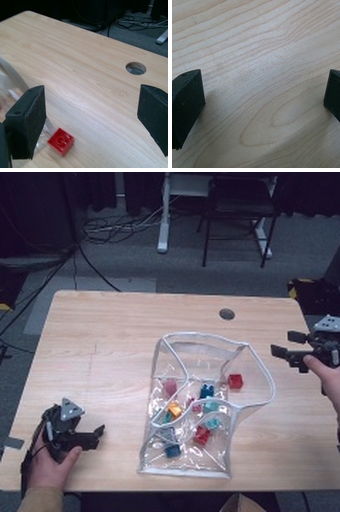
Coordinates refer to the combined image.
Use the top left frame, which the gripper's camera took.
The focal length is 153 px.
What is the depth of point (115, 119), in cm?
28.6
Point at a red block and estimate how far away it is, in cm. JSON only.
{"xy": [60, 140], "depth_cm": 24.9}
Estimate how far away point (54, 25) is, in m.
0.557
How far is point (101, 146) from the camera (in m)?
0.255
